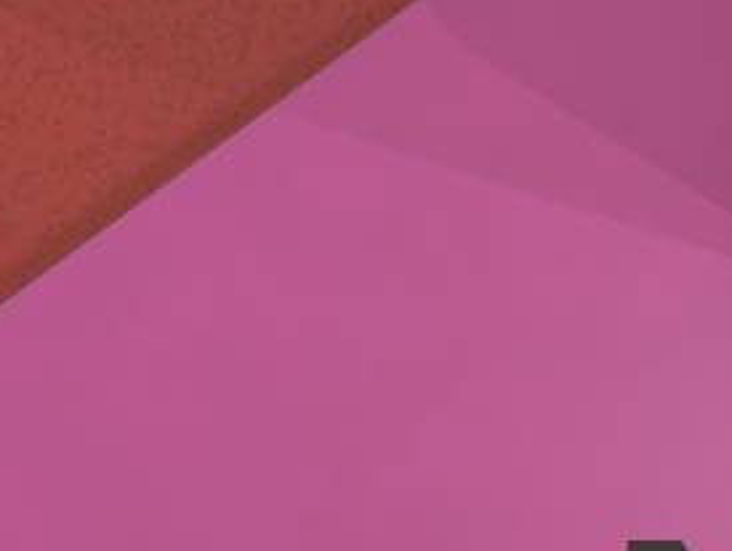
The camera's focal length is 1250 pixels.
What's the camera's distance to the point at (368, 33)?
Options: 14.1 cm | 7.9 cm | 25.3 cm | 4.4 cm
25.3 cm
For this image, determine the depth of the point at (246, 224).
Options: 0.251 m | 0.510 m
0.251 m
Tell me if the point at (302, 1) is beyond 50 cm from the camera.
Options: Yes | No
No
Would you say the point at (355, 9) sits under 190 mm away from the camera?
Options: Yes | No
No
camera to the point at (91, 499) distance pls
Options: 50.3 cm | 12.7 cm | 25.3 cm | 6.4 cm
25.3 cm
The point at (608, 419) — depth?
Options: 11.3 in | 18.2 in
11.3 in
